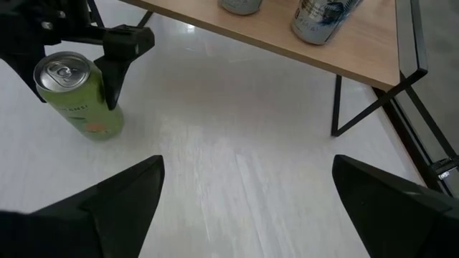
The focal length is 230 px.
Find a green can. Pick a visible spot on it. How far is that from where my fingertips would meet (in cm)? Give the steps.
Where the fingertips would meet: at (252, 168), depth ≈ 10.9 cm
Green can: at (77, 95), depth ≈ 24.1 cm
Forward = object depth - fingertip depth = 24.1 - 10.9 = 13.2 cm
Right of the fingertips ≈ -16.9 cm
Down from the fingertips ≈ -5.3 cm
Distance = sqrt(forward^2 + right^2 + down^2) = sqrt(13.2^2 + (-16.9)^2 + (-5.3)^2) = 22.1 cm
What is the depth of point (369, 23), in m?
0.316
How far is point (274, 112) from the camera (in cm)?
41.0
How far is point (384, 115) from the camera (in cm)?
44.2
